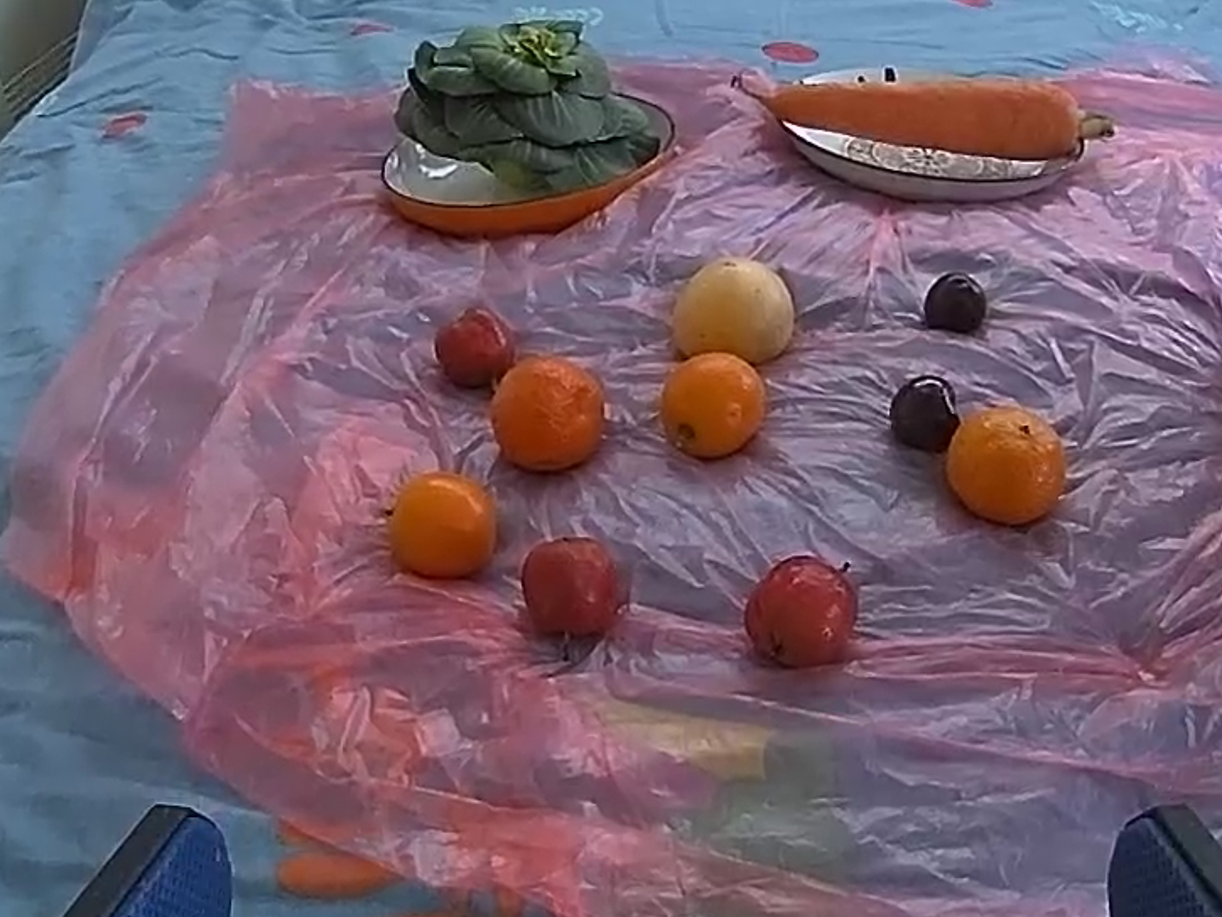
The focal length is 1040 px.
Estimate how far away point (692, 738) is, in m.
0.30
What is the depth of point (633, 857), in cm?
27.7
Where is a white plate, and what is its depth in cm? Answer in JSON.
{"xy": [912, 168], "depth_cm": 56.1}
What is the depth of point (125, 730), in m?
0.31
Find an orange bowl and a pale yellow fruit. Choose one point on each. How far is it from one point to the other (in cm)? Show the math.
Orange bowl: pixel (498, 213), depth ≈ 51.8 cm
Pale yellow fruit: pixel (735, 309), depth ≈ 43.3 cm
Difference across the image ≈ 13.5 cm
Depth difference = 51.8 - 43.3 = 8.5 cm
Straight-line distance = √(difference across the image² + depth difference²) = √(13.5² + 8.5²) = 16.0 cm
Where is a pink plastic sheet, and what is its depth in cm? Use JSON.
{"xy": [994, 777], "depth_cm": 28.7}
